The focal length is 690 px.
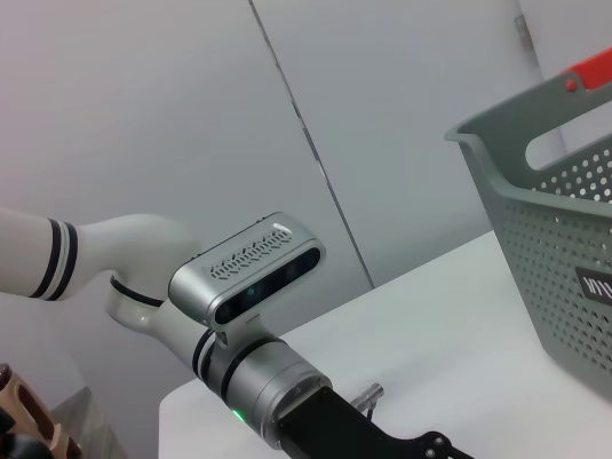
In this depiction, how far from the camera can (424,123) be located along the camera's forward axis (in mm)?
933

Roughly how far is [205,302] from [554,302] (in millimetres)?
232

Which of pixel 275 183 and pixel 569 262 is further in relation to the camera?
pixel 275 183

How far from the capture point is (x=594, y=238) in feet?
1.224

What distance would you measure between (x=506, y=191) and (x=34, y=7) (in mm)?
662

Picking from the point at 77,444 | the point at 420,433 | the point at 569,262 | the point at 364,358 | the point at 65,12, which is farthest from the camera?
the point at 77,444

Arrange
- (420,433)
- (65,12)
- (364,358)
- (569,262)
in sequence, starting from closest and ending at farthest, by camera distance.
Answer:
(569,262) < (420,433) < (364,358) < (65,12)

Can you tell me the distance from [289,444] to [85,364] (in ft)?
1.916

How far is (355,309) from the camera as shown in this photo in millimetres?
808

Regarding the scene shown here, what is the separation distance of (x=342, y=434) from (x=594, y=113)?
62.9 centimetres

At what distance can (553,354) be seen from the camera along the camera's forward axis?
0.513 meters

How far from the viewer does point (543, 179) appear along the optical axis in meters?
0.562

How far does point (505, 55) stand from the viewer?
3.020ft

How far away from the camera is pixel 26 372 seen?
3044 millimetres

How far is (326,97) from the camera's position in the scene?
91.7 centimetres

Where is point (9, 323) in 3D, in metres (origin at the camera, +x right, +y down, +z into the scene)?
(-1.248, 0.397, 2.984)

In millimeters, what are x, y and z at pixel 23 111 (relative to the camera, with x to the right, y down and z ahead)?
(-350, -146, 883)

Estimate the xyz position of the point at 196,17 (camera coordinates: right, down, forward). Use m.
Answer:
(-0.137, -0.264, 0.881)

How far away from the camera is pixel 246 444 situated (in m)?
0.619

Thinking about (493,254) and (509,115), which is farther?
(493,254)

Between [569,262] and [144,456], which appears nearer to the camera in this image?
[569,262]

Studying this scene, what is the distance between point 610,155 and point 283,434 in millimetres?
350

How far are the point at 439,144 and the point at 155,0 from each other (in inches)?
16.12
